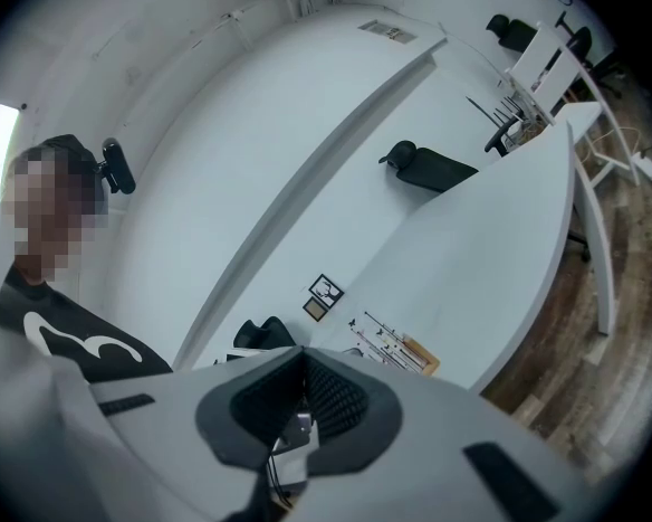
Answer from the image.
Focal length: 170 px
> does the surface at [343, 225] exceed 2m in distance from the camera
No.
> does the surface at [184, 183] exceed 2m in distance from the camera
No.
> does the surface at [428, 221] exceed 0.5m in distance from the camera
Yes.
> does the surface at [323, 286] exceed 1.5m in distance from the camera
No.
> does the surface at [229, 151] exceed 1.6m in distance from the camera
No.
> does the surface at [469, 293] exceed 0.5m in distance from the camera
No.
